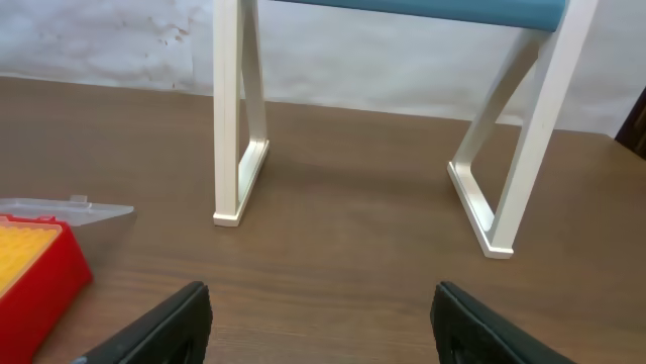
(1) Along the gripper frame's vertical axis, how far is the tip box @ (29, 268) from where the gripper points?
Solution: 2.9 inches down
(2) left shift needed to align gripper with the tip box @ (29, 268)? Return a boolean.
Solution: True
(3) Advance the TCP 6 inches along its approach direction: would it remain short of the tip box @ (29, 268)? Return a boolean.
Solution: False
